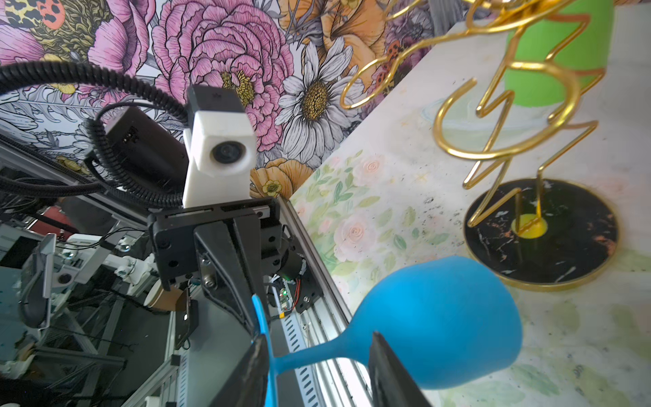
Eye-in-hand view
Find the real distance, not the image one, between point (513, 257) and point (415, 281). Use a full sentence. The straight-line distance between point (513, 257) and point (415, 281) is 0.252 metres.
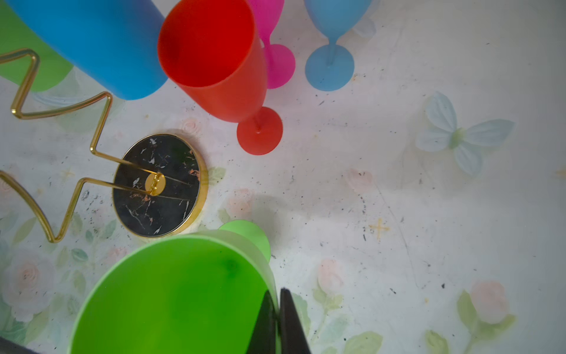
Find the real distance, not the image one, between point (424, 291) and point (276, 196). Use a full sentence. The straight-line distance between point (424, 291) and point (276, 196) is 0.220 metres.
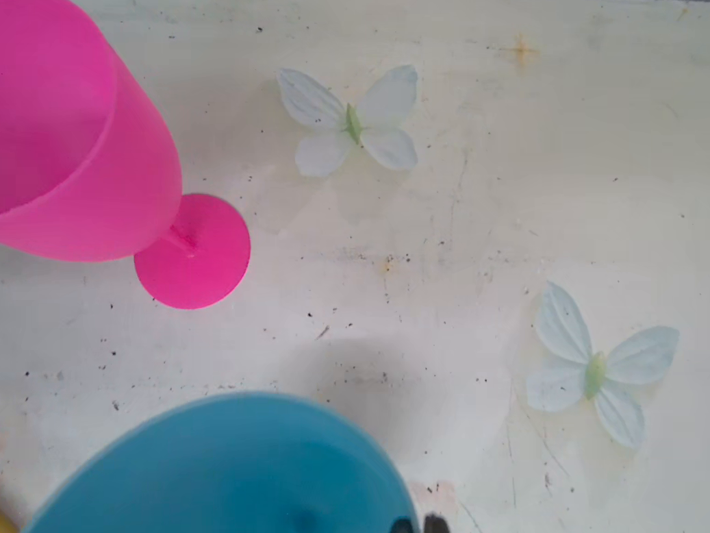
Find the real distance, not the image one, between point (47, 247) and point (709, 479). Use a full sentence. The straight-line distance between point (47, 247) and point (709, 479) is 0.388 metres.
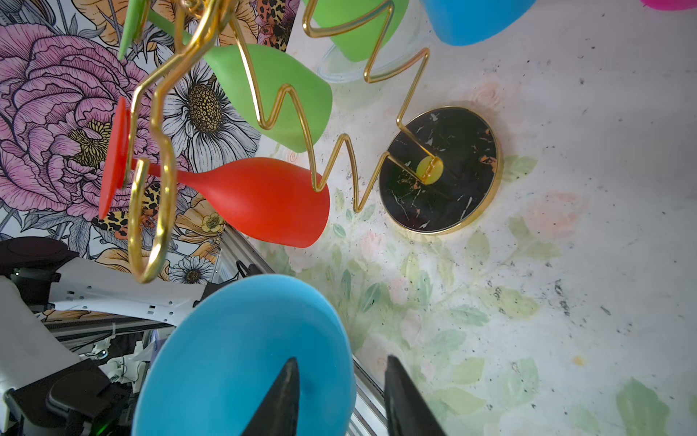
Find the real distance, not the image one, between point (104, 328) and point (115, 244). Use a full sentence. The straight-line distance between point (104, 328) and point (115, 244) is 0.208 metres.
